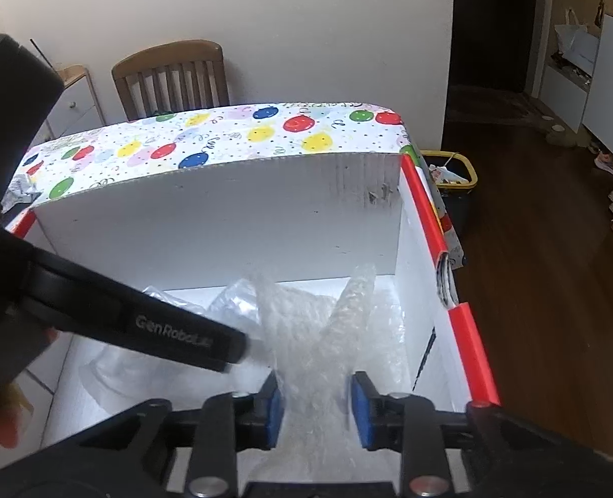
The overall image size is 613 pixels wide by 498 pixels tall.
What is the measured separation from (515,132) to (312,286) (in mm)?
2306

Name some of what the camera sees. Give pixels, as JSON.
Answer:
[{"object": "bubble wrap", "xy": [324, 336]}]

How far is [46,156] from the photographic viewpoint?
0.575 m

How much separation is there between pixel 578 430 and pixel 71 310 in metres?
1.177

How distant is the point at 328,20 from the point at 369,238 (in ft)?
3.431

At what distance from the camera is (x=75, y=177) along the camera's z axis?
0.484m

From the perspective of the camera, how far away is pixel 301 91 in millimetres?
1195

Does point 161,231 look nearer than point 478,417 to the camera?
No

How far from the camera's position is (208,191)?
0.233m

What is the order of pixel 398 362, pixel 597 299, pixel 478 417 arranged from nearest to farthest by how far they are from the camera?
pixel 478 417
pixel 398 362
pixel 597 299

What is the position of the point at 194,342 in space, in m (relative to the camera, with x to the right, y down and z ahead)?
(-0.041, 0.033, 0.128)

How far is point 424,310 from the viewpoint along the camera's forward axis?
179 millimetres

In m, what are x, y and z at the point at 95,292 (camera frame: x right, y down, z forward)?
(-0.066, 0.012, 0.103)

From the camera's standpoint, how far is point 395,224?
0.810 ft

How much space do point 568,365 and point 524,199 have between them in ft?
2.850

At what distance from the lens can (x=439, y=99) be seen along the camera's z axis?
46.28 inches

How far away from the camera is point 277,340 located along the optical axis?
0.460 ft

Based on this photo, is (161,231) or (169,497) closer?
(169,497)
